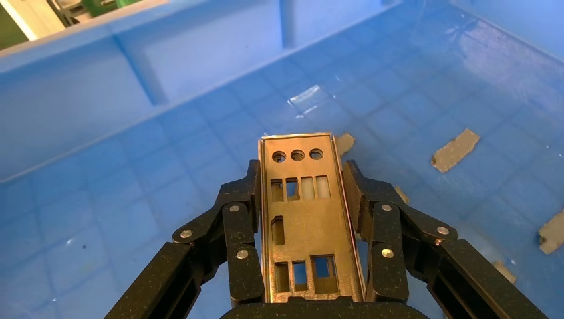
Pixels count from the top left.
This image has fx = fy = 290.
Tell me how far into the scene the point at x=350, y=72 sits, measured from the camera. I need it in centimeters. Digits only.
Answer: 24.0
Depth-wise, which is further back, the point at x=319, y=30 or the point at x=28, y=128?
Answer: point at x=319, y=30
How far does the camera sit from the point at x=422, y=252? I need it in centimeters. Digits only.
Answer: 10.7
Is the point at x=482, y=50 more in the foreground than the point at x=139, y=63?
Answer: nope
